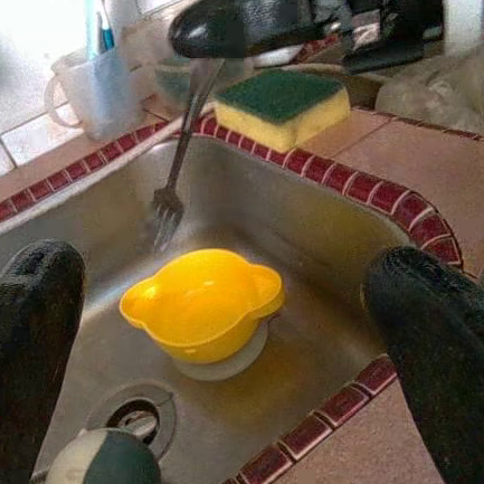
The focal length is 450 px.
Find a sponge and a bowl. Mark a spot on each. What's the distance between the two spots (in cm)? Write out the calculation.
Sponge: at (280, 103), depth ≈ 34.3 cm
Bowl: at (202, 302), depth ≈ 41.6 cm
Difference across the image ≈ 17.2 cm
Depth difference = 41.6 − 34.3 = 7.3 cm
Distance = √(difference across the image² + depth difference²) = √(17.2² + 7.3²) = 18.7 cm
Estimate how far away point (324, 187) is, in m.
0.303
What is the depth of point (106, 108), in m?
0.430
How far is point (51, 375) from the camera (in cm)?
8.4
